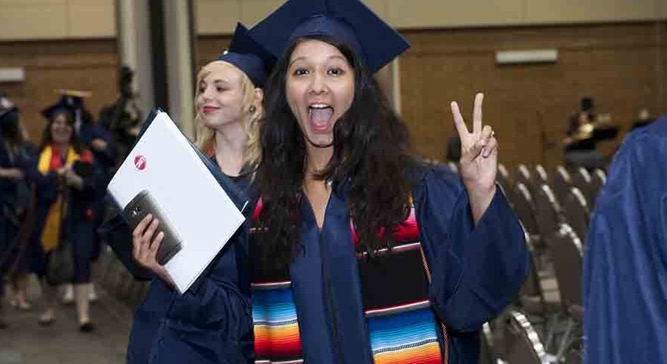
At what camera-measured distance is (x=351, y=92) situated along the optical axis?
255 centimetres

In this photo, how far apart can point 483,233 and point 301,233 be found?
38 centimetres

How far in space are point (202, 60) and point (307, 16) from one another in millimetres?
14233

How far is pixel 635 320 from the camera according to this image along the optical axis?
1.69m

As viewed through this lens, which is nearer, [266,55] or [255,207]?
[255,207]

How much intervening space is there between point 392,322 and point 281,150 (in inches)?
17.9

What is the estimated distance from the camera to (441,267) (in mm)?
2459

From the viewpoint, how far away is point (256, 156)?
368 cm

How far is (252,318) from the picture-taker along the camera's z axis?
2.65 m

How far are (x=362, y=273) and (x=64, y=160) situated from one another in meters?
6.81

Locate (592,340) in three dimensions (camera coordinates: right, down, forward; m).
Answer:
(0.36, 0.22, 1.75)

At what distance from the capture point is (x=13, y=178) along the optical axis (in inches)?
361

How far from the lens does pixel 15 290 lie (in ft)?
33.1

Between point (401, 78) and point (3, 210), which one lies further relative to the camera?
point (401, 78)

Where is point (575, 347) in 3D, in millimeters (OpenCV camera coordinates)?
(735, 505, 3807)

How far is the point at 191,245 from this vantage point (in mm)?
2568

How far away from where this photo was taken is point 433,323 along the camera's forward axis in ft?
8.16

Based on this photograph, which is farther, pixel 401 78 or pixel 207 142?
pixel 401 78

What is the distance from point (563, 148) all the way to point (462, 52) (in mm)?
2201

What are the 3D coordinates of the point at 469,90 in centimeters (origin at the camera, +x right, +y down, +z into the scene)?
(217, -146, 2002)

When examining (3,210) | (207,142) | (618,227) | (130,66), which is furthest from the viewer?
(130,66)

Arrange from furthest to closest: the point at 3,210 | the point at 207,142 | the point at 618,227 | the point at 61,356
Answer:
the point at 3,210 > the point at 61,356 > the point at 207,142 > the point at 618,227

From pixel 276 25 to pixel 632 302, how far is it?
1269mm
